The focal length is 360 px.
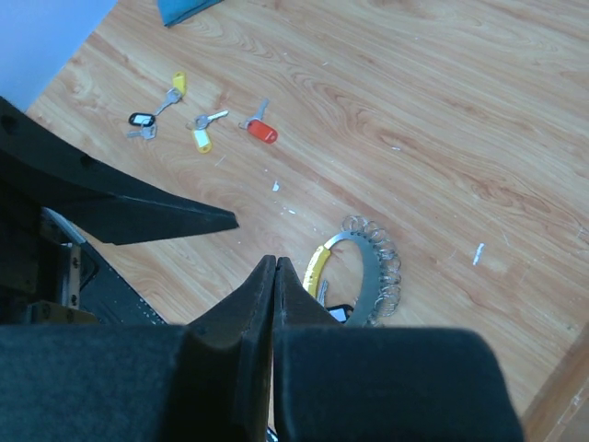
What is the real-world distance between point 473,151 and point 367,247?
0.170 meters

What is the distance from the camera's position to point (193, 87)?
0.551 metres

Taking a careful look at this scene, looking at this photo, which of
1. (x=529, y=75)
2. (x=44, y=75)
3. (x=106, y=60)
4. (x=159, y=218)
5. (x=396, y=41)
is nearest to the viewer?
(x=159, y=218)

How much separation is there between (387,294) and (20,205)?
35.2 cm

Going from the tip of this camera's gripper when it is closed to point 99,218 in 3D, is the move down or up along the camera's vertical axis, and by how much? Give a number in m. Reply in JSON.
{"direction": "up", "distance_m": 0.020}

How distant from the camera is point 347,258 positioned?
426 millimetres

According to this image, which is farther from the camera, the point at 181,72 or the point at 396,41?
the point at 181,72

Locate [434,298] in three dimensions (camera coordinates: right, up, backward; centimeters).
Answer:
(15.7, -8.8, -39.1)

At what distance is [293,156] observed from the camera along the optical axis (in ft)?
1.570

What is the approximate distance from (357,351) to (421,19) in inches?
22.10

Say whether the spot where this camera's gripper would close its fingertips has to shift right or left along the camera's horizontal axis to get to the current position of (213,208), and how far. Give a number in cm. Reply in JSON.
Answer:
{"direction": "left", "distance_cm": 3.5}

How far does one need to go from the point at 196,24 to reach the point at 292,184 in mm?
336

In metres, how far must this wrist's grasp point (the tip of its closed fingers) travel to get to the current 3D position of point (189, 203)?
0.063

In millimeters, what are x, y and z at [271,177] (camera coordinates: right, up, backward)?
(-26, 55, -478)

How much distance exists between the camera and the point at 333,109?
1.582 ft

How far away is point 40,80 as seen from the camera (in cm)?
67.9

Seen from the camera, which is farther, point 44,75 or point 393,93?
point 44,75

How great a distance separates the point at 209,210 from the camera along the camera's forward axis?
0.618 feet

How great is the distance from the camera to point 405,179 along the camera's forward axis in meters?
0.434

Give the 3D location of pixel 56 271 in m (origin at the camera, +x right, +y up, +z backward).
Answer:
(-0.121, -0.027, -0.182)

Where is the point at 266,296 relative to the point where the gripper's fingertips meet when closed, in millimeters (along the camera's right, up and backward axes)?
(-1, -2, 49)

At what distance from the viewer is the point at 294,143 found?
0.483m

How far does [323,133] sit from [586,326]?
356 mm

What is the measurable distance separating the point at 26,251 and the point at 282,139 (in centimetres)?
37.9

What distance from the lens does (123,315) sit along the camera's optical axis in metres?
0.477

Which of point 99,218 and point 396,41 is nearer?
point 99,218

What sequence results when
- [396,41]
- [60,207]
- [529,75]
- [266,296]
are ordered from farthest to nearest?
[396,41] > [529,75] > [60,207] > [266,296]
